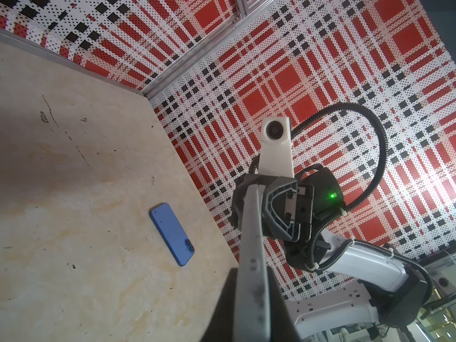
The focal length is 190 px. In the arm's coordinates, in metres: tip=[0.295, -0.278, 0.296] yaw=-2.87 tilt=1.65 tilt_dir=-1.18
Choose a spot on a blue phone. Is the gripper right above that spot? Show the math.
Blue phone: pixel (171, 234)
Going straight down, the gripper lands: below the picture
Error right in the picture ≈ 0.064 m
Error up in the picture ≈ 0.328 m
Picture right, in the arm's axes = (cos(yaw), sin(yaw)) = (cos(-2.87), sin(-2.87)) = (-0.963, -0.268)
Picture up, in the arm's axes = (-sin(yaw), cos(yaw)) = (0.268, -0.963)
Move = error right × picture right + error up × picture up = 0.064 × (-0.963, -0.268) + 0.328 × (0.268, -0.963) = (0.026, -0.333) m
New position = tip + move = (0.295, -0.278) + (0.026, -0.333) = (0.321, -0.611) m
Distance to move = √(0.026² + (-0.333)²) = 0.334 m
Lined up (within 0.02 m)? 0.334 ≥ 0.02, so no
